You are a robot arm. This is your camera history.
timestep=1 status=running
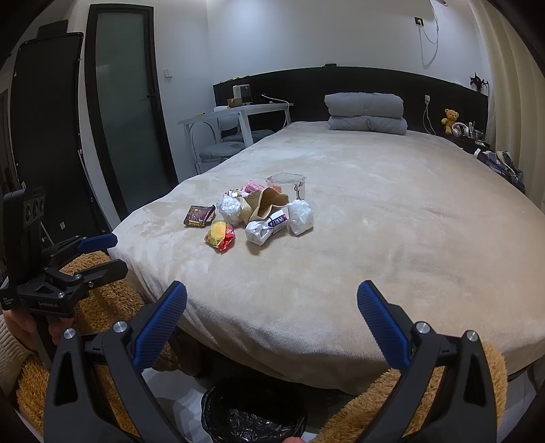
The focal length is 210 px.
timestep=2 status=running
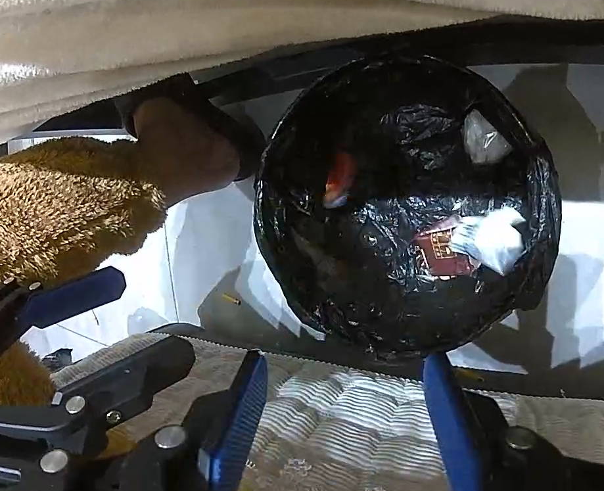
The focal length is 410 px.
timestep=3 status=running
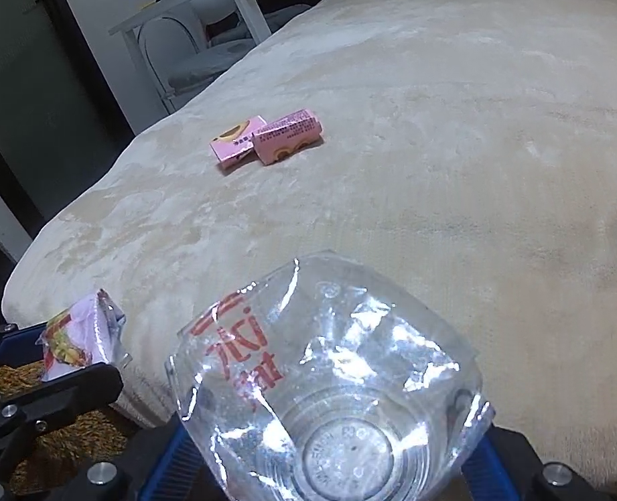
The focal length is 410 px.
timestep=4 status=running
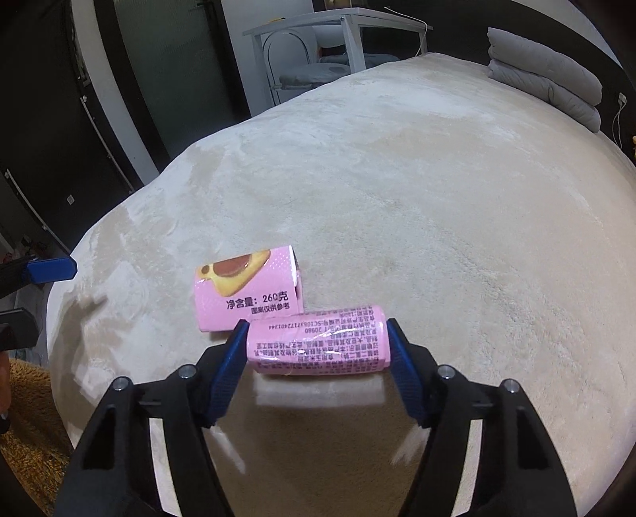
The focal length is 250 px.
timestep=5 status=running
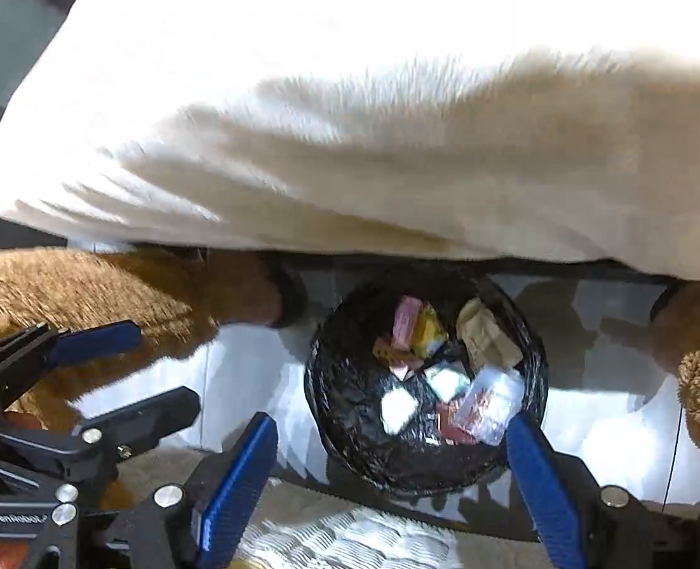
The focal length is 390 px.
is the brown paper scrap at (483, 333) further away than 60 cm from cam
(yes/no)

no

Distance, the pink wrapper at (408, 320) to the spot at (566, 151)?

Looks like 37.5 cm.

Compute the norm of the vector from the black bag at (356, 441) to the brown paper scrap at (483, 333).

Roughly 18.9 cm.

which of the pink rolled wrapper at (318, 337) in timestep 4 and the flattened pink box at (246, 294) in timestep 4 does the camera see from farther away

The farther one is the flattened pink box.

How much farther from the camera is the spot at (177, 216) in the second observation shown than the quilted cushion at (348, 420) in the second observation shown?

About 33.3 cm further away.

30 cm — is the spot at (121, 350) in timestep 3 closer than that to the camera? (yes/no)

yes

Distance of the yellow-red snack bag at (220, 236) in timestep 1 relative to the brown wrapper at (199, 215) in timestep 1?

Roughly 9.4 cm.

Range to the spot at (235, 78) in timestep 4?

Estimated at 111.9 cm.

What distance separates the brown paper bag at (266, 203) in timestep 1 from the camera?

Maybe 34.1 cm.

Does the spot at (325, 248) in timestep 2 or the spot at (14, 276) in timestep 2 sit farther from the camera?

My answer is the spot at (325, 248) in timestep 2.

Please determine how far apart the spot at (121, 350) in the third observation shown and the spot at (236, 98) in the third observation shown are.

They're about 48.5 cm apart.

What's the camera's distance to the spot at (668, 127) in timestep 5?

Around 7.4 cm.

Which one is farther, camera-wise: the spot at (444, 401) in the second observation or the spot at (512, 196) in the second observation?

The spot at (512, 196) in the second observation is farther.

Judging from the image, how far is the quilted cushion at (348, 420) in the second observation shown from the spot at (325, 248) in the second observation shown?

~17.3 cm

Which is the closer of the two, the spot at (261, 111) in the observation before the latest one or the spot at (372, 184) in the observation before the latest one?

The spot at (372, 184) in the observation before the latest one is nearer.

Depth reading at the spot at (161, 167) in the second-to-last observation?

About 109.8 cm from the camera.

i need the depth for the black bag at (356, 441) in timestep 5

It's about 40.8 cm away.

